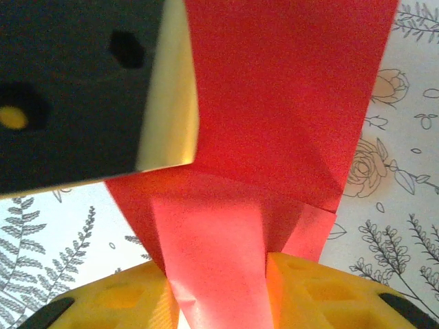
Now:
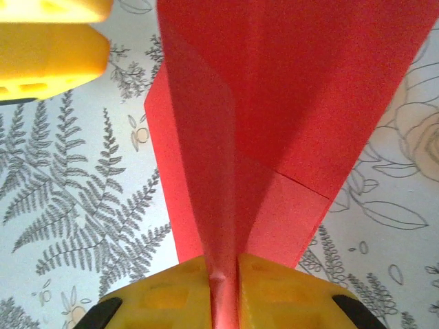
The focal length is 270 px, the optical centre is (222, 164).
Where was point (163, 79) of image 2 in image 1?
hidden
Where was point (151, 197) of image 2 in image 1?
[84, 252]
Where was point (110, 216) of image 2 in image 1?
[30, 285]
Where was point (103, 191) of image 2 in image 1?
[16, 256]
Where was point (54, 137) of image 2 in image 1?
out of view
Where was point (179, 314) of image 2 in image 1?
on the gripper
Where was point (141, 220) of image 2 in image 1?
[74, 281]
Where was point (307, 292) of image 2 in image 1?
on the gripper
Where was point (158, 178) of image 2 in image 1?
[91, 229]
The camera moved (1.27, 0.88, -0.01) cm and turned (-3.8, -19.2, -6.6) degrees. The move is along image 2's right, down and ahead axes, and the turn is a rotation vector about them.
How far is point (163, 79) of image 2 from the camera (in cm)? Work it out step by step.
Match in image 1: hidden, so can't triangulate
Estimated depth ~ 12.8 cm
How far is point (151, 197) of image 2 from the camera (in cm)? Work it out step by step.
Match in image 1: (84, 252)
Lens distortion: small
Without the rotation = (84, 252) rotated by (3.8, 19.2, 6.6) degrees = (179, 215)
Disparity in x = 179 - 151 = 28 px
Pixels from centre = 179 - 222 = -43 px
Depth = (focal length * move right - pixels from centre * move ahead) / disparity = (270 * 1.27 - (-43) * (-0.01)) / 28 = (342.9 - 0.43) / 28 = 342.47 / 28 = 12.2 cm
